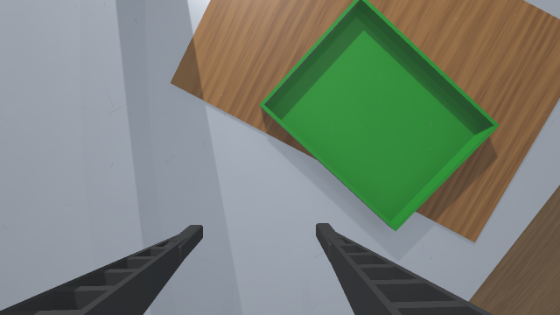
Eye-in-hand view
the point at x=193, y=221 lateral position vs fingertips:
Left 9 cm.
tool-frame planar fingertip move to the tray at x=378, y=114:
Right 13 cm, then up 10 cm.
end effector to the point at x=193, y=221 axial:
12 cm.
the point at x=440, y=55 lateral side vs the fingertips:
Right.
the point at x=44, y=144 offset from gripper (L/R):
Left 28 cm.
